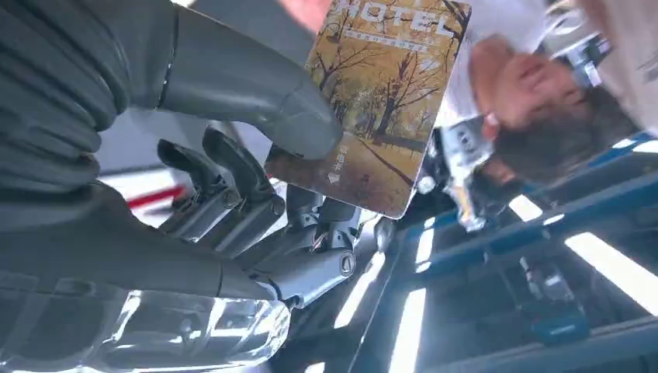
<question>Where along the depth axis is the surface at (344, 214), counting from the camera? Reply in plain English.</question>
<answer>13.2 cm.</answer>
